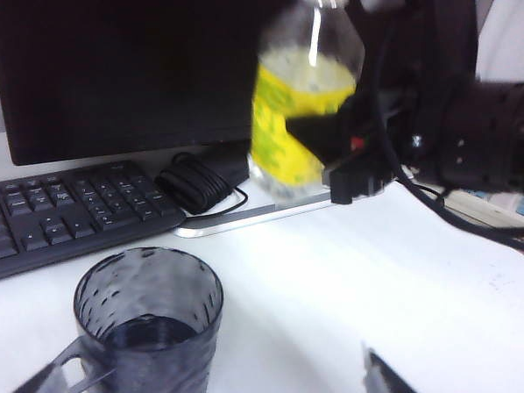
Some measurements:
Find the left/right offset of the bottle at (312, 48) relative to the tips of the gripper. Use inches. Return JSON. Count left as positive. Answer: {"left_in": -1.8}
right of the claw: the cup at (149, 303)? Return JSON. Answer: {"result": false}
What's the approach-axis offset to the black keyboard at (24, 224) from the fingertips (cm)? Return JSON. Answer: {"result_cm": 23.4}
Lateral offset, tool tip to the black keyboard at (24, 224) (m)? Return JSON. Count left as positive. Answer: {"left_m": 0.190}
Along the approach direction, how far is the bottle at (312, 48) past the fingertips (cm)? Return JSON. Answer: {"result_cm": 20.5}
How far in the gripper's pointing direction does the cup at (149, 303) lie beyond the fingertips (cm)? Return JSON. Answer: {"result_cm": 13.1}
